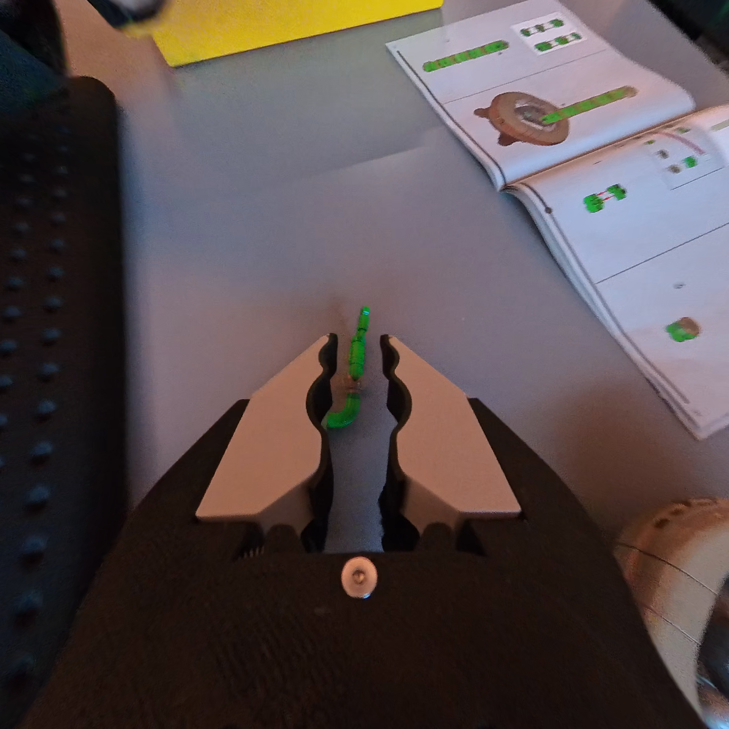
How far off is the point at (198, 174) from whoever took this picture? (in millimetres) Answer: 235 millimetres
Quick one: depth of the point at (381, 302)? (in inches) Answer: 7.7 inches
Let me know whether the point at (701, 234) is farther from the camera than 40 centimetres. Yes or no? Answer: no
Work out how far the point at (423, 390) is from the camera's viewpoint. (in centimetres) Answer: 9.8 centimetres
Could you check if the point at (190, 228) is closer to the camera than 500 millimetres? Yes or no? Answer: yes
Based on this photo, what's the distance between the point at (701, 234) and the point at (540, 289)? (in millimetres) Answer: 114 millimetres
